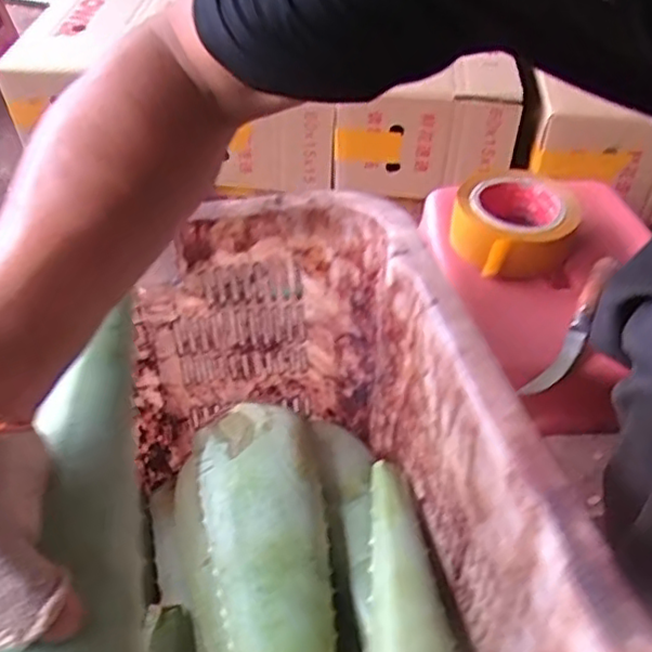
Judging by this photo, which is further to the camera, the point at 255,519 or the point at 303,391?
the point at 303,391

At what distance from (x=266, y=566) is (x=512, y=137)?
24.64 inches

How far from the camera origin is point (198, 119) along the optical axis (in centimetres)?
34.2

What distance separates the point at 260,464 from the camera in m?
0.54

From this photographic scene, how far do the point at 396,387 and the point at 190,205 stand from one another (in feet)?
0.86

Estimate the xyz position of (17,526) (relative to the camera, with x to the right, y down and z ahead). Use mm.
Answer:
(-120, 78, 267)

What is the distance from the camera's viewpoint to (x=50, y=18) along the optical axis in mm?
1066

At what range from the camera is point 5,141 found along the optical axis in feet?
4.67

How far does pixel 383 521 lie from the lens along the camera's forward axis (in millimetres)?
535

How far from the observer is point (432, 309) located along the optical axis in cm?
45.6

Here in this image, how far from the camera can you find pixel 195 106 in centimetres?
34.0

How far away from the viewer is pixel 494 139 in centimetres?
87.0

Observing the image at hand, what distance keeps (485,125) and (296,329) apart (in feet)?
1.33

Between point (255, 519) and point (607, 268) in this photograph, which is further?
point (607, 268)

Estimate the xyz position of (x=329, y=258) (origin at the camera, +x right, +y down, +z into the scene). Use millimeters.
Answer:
(3, -58, 592)

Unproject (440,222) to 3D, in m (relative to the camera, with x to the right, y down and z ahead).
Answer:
(0.121, -0.110, 0.730)

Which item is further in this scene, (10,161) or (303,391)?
(10,161)

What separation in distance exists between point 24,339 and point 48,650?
0.420ft

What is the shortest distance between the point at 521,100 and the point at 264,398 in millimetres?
484

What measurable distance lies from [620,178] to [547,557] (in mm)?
664

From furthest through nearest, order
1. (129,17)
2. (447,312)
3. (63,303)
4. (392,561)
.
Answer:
(129,17) → (392,561) → (447,312) → (63,303)

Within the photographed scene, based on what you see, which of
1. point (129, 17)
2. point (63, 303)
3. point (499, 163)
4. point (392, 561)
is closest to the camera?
point (63, 303)

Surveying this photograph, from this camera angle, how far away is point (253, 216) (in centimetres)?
56.0
